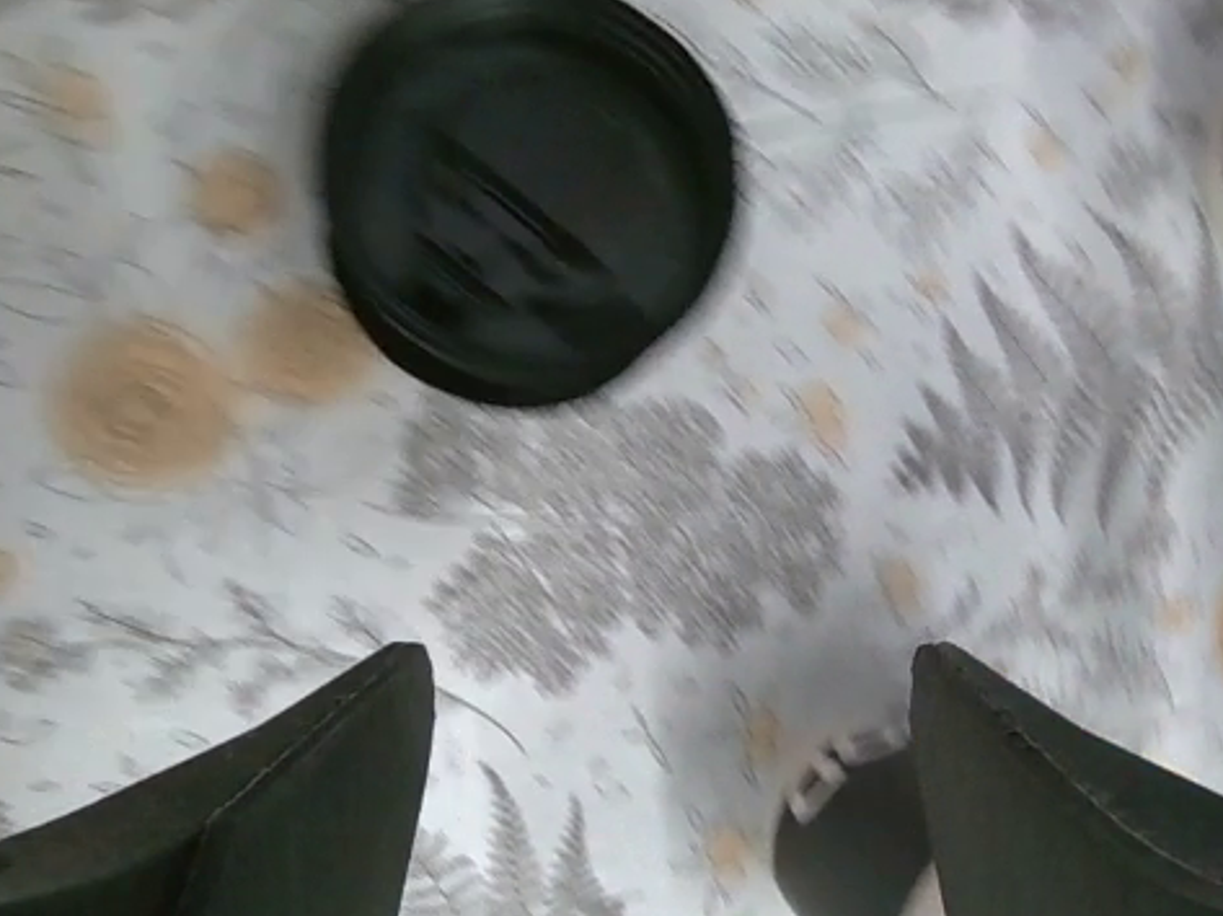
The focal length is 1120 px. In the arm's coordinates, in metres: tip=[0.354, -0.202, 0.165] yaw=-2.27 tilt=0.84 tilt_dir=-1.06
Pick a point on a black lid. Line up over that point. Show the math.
Black lid: pixel (531, 133)
Going straight down, the gripper lands at: (465, 528)
Gap right in the image ≈ 0.010 m
Gap up in the image ≈ 0.094 m
Image right, in the arm's axes = (cos(yaw), sin(yaw)) = (cos(-2.27), sin(-2.27)) = (-0.644, -0.765)
Image up, in the arm's axes = (-sin(yaw), cos(yaw)) = (0.765, -0.644)
Move = gap right · image right + gap up · image up = 0.010 · (-0.644, -0.765) + 0.094 · (0.765, -0.644) = (0.065, -0.068) m
Goal = tip + move = (0.354, -0.202) + (0.065, -0.068) = (0.419, -0.270) m
Length of the move = √(0.065² + (-0.068)²) = 0.094 m
Already lined up (within 0.02 m)? 0.094 ≥ 0.02, so no
